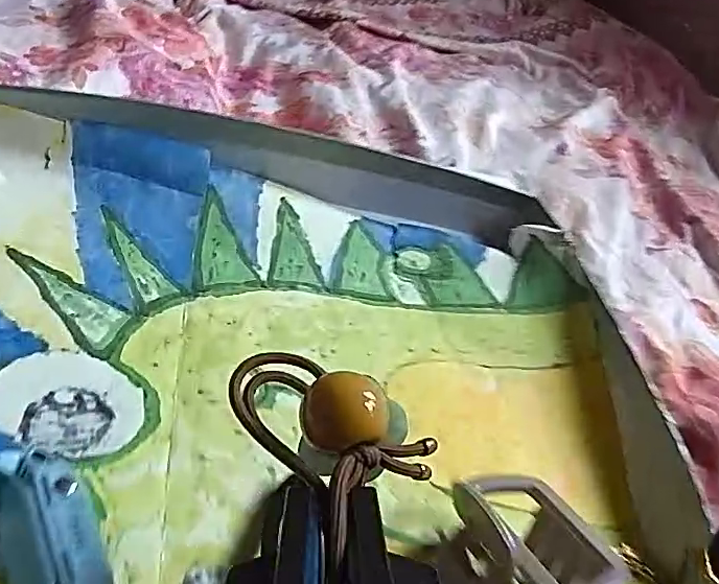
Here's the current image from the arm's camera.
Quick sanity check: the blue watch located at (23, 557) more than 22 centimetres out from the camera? Nope
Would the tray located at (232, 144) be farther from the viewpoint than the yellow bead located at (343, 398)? Yep
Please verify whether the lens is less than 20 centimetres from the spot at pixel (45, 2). Nope
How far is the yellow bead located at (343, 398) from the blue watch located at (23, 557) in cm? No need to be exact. 8 centimetres
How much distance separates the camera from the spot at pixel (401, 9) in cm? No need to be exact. 121 centimetres
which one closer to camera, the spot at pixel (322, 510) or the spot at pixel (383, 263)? The spot at pixel (322, 510)
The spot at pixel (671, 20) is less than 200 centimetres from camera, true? Yep
